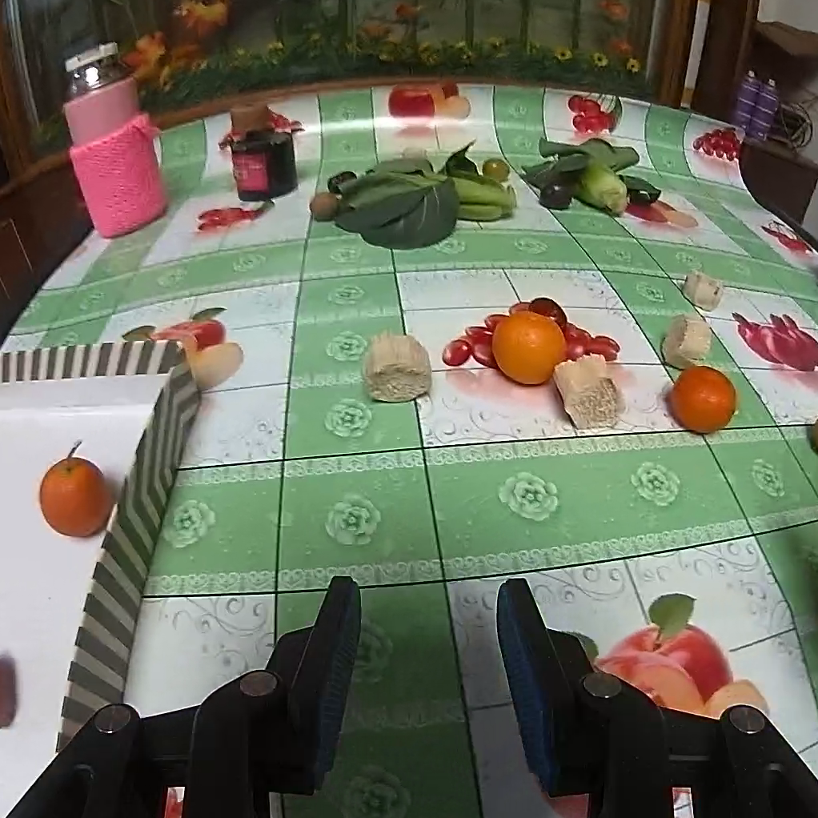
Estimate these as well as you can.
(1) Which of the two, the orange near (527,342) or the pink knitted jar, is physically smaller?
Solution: the orange
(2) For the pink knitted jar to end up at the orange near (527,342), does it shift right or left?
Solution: right
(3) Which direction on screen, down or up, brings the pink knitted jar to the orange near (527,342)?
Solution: down
